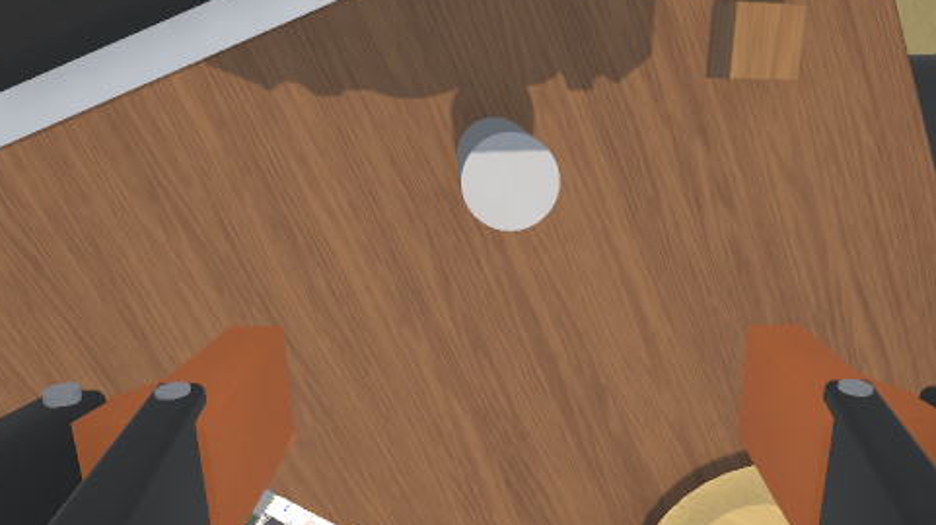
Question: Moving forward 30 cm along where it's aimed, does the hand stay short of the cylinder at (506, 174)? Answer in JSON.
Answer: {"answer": false}

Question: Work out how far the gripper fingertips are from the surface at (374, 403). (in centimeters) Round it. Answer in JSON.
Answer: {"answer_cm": 27}

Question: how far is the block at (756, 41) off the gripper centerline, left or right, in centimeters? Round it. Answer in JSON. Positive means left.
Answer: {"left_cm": -11}

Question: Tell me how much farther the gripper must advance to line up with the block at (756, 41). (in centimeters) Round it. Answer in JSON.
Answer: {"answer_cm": 22}

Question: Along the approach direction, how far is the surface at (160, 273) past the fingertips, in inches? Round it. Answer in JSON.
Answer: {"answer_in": 9}

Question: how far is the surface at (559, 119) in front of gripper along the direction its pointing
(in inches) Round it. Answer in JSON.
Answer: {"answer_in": 10}

